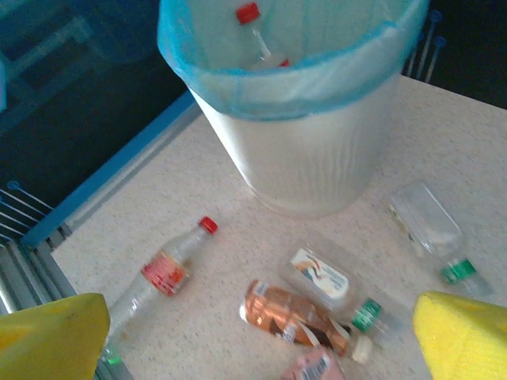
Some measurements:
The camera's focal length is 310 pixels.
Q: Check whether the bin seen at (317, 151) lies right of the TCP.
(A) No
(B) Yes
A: B
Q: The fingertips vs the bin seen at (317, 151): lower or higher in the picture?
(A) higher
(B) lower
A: B
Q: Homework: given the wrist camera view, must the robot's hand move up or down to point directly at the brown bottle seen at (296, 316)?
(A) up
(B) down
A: B
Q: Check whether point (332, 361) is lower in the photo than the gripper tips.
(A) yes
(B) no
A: A
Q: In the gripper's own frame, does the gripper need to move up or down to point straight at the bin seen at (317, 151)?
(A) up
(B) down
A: B
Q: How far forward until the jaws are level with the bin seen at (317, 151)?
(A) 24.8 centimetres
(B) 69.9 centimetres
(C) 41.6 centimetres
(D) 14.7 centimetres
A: A
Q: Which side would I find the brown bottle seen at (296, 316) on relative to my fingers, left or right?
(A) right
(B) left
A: A
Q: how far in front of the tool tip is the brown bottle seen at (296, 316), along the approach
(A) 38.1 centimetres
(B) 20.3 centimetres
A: B
